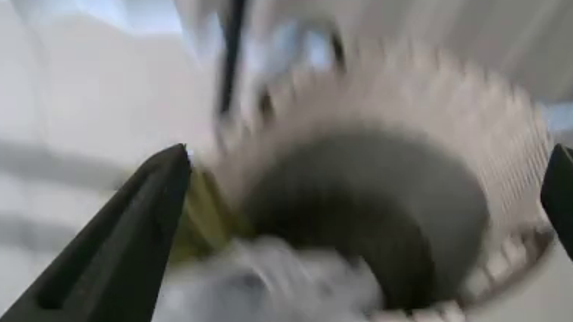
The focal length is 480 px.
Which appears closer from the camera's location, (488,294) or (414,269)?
(488,294)

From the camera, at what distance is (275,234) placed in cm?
82.7

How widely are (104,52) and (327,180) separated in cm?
64.4

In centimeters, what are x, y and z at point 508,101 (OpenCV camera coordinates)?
(30.4, -8.2, 62.8)

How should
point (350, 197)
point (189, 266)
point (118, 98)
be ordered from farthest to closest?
point (118, 98), point (350, 197), point (189, 266)

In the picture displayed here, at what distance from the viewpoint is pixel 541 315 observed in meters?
0.92

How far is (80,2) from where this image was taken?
1.20 m

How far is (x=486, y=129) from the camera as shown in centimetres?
66.2

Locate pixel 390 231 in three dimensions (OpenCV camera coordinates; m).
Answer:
(0.187, 0.126, 0.838)

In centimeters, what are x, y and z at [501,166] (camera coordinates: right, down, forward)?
(30.8, 0.7, 65.7)

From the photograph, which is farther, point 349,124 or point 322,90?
point 349,124

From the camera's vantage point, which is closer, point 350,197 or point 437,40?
point 350,197

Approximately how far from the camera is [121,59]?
112.1cm

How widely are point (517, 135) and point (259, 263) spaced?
467 mm

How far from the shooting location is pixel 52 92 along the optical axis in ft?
3.38

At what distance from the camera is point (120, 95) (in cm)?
106.1

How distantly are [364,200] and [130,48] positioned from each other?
2.210 ft

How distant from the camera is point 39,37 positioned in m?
1.11

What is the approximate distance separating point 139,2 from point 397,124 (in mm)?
810

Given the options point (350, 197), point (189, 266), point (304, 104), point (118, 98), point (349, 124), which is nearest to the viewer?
point (189, 266)

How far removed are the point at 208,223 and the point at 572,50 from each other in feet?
3.67

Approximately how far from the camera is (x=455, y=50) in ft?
3.81

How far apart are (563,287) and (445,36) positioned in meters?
0.64
